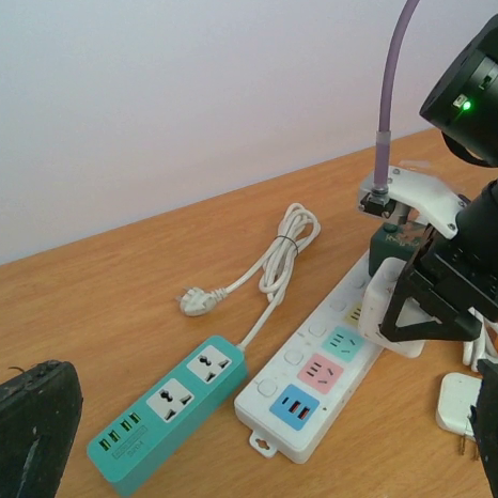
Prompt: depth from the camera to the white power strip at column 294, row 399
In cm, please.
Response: Approx. 38 centimeters.

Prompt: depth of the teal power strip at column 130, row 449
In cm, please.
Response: Approx. 35 centimeters.

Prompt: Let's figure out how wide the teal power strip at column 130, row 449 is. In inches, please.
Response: Approx. 2 inches.

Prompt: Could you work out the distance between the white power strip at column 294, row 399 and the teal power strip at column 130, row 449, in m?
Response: Approx. 0.15 meters.

